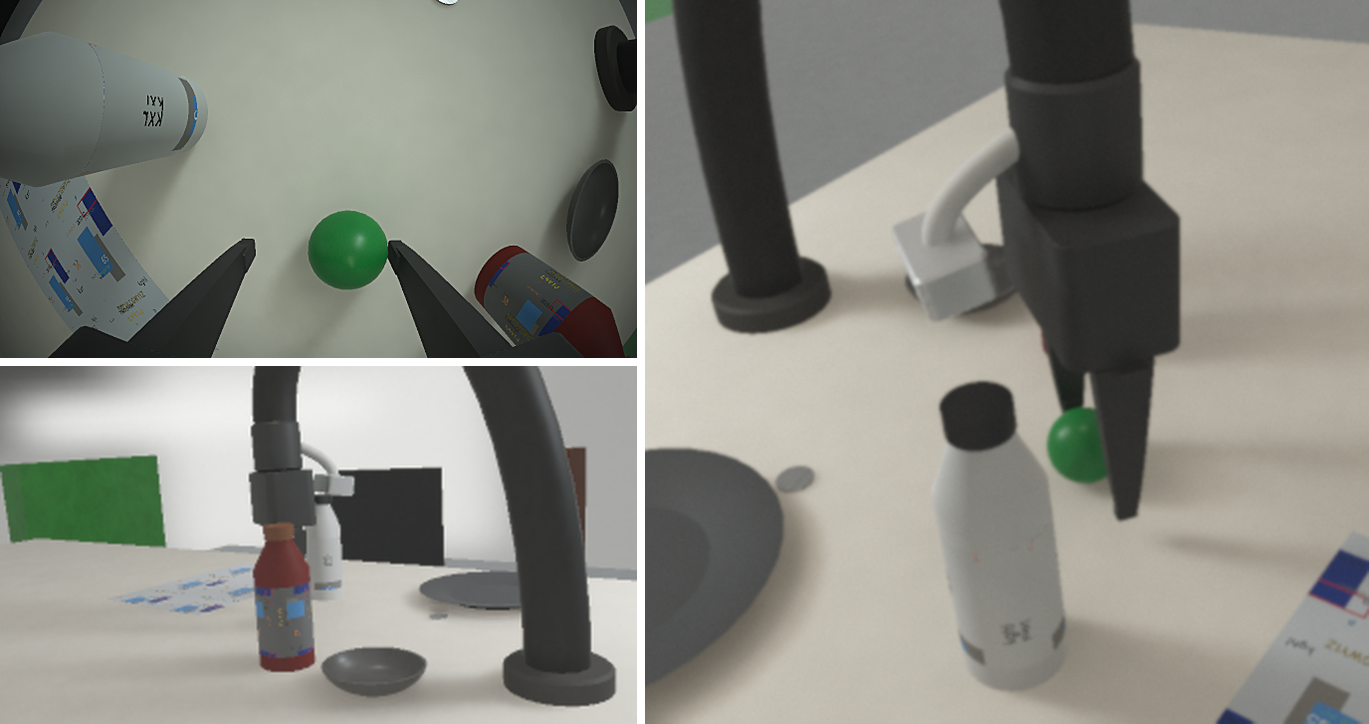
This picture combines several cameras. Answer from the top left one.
Compute the depth of the ball at (347, 250) in camera coordinates. Measure in cm. Answer in a sentence.
=> The ball at (347, 250) appears at a camera distance of 11.6 cm.
When you look at this picture and think about how far things are from the camera, which would you say is nearer, the bottle at (89, 110) or the bowl at (592, 210)? Answer in a sentence.
=> Of the bottle at (89, 110) and the bowl at (592, 210), the camera is closer to the bottle.
I need to know: is the spot at (119, 182) over 29 cm from the camera?
=> no
